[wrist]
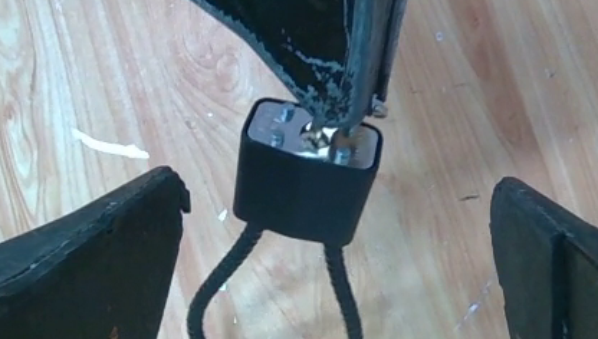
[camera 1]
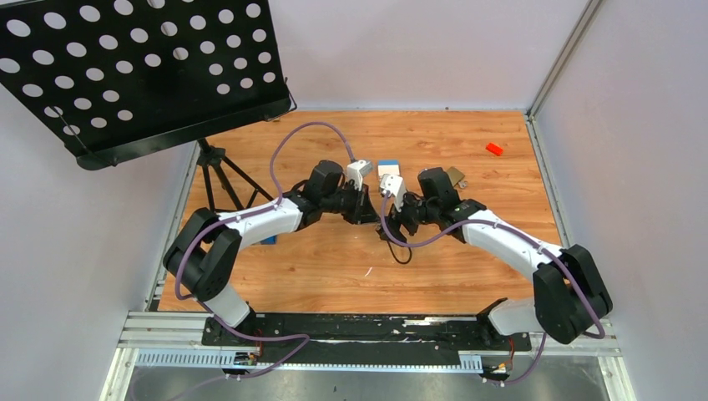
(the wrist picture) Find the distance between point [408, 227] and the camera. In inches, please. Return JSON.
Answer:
{"answer_in": 9.5}
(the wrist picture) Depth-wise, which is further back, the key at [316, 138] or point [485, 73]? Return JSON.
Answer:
{"answer": "point [485, 73]"}
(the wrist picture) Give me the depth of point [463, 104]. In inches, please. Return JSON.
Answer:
{"answer_in": 9.4}
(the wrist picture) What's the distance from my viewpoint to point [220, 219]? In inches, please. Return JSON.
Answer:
{"answer_in": 9.9}
